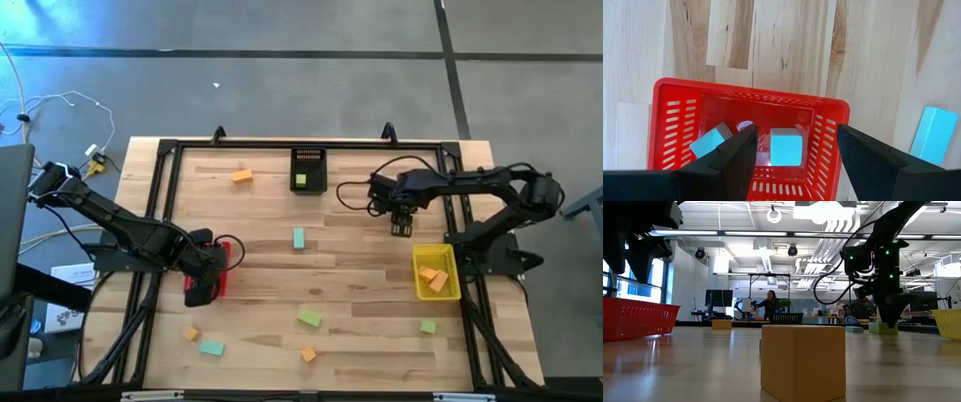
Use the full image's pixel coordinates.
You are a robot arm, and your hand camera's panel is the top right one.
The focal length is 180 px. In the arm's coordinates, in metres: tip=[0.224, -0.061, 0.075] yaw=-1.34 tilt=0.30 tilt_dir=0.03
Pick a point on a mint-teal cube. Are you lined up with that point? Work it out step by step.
Mint-teal cube: at (785, 150)
Spot straight below the gripper: (787, 115)
Offset right in the image ≈ -0.004 m
Offset up in the image ≈ -0.029 m
Image right, in the arm's axes = (cos(yaw), sin(yaw)) = (cos(-1.34), sin(-1.34)) = (0.229, -0.973)
Image up, in the arm's axes = (-sin(yaw), cos(yaw)) = (0.973, 0.229)
Move = offset right * image right + offset up * image up = -0.004 * (0.229, -0.973) + (-0.029) * (0.973, 0.229) = (-0.029, -0.003) m
Target = tip + move = (0.224, -0.061) + (-0.029, -0.003) = (0.195, -0.064) m
Length of the move = sqrt((-0.029)^2 + (-0.003)^2) = 0.029 m
Lined up (within 0.02 m)? 0.029 >= 0.02, so no
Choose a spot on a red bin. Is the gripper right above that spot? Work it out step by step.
Red bin: at (666, 106)
Spot straight below the gripper: (787, 115)
Offset right in the image ≈ -0.101 m
Offset up in the image ≈ 0.015 m
Image right, in the arm's axes = (cos(yaw), sin(yaw)) = (cos(-1.34), sin(-1.34)) = (0.229, -0.973)
Image up, in the arm's axes = (-sin(yaw), cos(yaw)) = (0.973, 0.229)
Move = offset right * image right + offset up * image up = -0.101 * (0.229, -0.973) + 0.015 * (0.973, 0.229) = (-0.009, 0.102) m
Target = tip + move = (0.224, -0.061) + (-0.009, 0.102) = (0.215, 0.041) m
Length of the move = sqrt((-0.009)^2 + 0.102^2) = 0.102 m
Lined up (within 0.02 m)? 0.102 >= 0.02, so no
